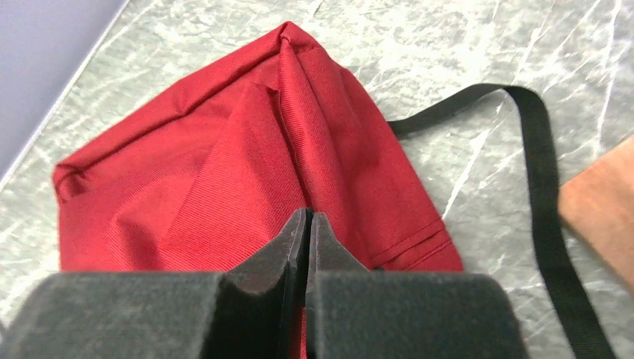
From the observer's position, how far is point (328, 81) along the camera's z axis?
9.00 inches

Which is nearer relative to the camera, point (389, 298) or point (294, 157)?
point (389, 298)

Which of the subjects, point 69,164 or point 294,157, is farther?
point 69,164

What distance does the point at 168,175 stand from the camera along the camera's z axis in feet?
0.76

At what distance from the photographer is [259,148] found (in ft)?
0.64

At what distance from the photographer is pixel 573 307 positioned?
0.773 ft

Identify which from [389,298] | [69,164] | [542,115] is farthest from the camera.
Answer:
[69,164]

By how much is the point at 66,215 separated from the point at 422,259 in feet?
0.92

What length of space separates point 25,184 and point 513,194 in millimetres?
569

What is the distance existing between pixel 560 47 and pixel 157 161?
37.3 centimetres

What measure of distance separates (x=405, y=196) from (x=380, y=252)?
1.93 inches

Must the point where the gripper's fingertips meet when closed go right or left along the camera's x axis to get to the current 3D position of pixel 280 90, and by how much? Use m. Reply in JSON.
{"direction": "left", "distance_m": 0.023}

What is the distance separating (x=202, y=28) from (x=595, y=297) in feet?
1.59

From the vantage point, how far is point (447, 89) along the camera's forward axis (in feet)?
1.01

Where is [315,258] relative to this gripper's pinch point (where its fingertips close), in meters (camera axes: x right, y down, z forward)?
(0.004, 0.003, -0.060)

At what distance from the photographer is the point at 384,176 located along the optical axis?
0.24 meters

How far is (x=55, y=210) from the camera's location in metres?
0.40

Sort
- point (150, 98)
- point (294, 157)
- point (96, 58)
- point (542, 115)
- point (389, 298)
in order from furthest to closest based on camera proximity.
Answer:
point (96, 58) → point (150, 98) → point (542, 115) → point (294, 157) → point (389, 298)

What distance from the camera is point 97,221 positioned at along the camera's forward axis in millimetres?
231

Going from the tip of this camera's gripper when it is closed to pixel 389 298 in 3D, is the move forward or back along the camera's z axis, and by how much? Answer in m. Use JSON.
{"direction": "back", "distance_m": 0.118}

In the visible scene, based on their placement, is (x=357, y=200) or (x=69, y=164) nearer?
(x=357, y=200)

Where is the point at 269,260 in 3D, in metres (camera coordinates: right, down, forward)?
(-0.014, 0.022, 0.088)

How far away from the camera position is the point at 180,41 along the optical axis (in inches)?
16.32

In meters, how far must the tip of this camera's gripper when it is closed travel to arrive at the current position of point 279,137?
0.07

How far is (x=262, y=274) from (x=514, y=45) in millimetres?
332

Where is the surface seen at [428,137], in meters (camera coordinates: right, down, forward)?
(0.098, -0.037, 0.300)

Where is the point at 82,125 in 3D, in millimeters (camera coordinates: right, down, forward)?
(-315, -69, 421)
